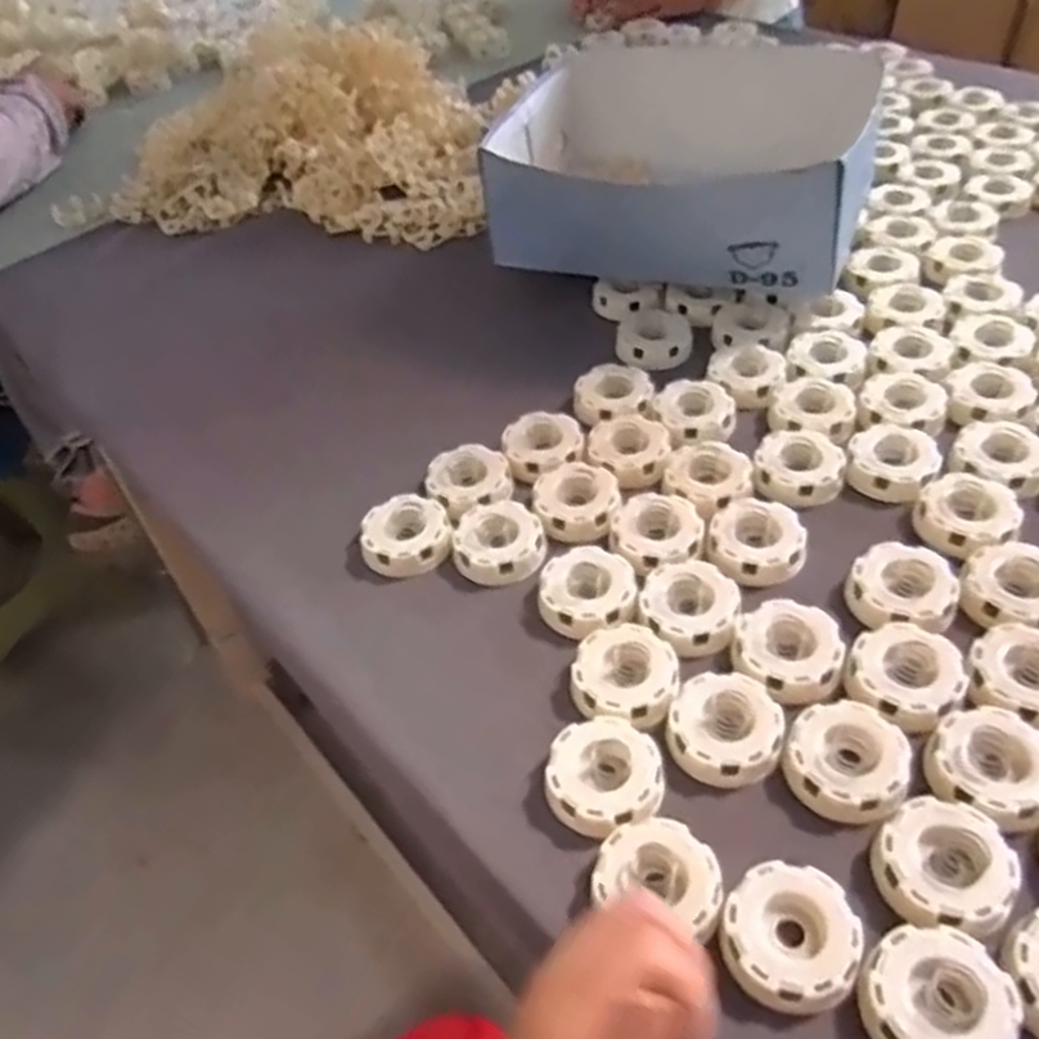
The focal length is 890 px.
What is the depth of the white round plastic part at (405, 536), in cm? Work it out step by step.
Opposite edges: (359, 536), (451, 536)
Real size ≈ 6.8 cm
Size in the image = 451 − 359 = 92 px
Distance from the camera = focal length × real size / size in the image = 890 × 6.8 / 92 = 65.8 cm
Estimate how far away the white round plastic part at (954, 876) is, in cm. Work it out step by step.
Opposite edges: (871, 867), (1021, 867)
Real size ≈ 7.7 cm
Size in the image = 1021 − 871 = 150 px
Distance from the camera = focal length × real size / size in the image = 890 × 7.7 / 150 = 45.7 cm
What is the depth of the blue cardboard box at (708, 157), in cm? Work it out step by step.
Opposite edges: (480, 144), (871, 182)
Real size ≈ 38.4 cm
Size in the image = √((871 − 480)² + (182 − 144)²) = 393 px
Distance from the camera = focal length × real size / size in the image = 890 × 38.4 / 393 = 87.0 cm
